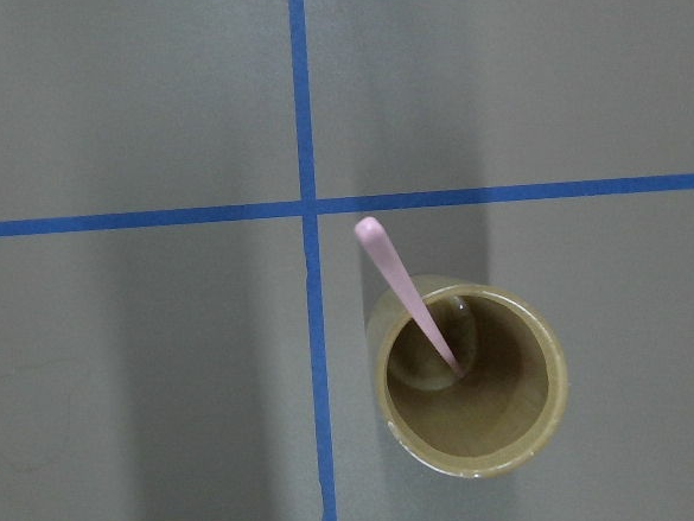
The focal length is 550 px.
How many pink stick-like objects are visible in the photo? There is one pink stick-like object.
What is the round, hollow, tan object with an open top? A tan cup
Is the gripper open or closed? The gripper is not visible in the photo, so its state cannot be determined.
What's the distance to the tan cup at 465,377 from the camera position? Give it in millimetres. about 344 millimeters
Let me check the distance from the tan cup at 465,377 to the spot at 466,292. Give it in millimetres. about 125 millimeters
